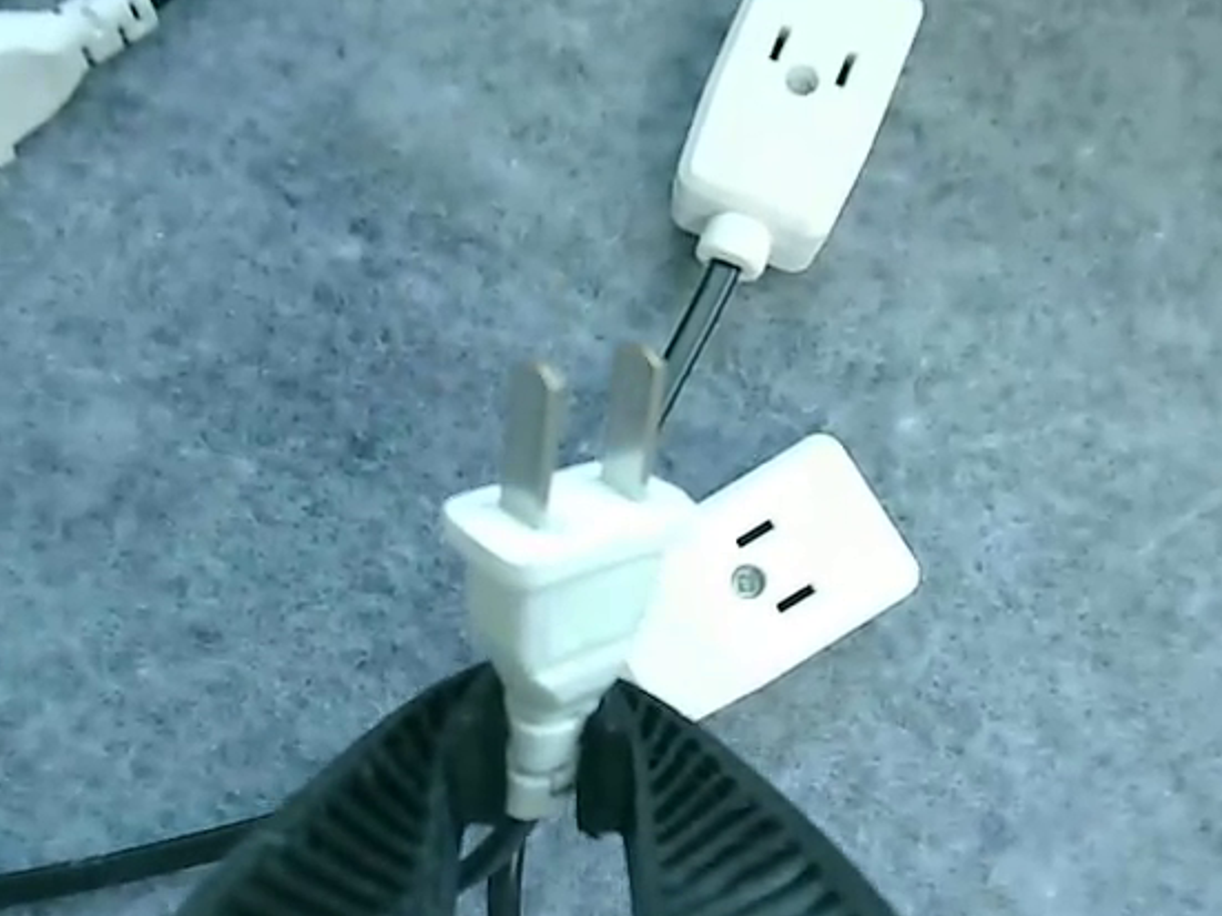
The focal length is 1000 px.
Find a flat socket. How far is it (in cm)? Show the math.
Position in the image: (777, 577)
Opposite edges: (701, 502), (800, 662)
Span in the image = √((800 - 701)² + (662 - 502)²) = 188 px
True span ≈ 2.9 cm
Depth = focal length · true span / span in the image = 1000 · 2.9 / 188 = 15.4 cm
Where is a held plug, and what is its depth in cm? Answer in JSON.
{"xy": [551, 573], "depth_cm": 10.1}
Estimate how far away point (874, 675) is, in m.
0.171
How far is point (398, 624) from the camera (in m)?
0.167
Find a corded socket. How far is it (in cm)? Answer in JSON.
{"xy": [799, 89], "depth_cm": 16.6}
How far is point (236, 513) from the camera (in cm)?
16.7
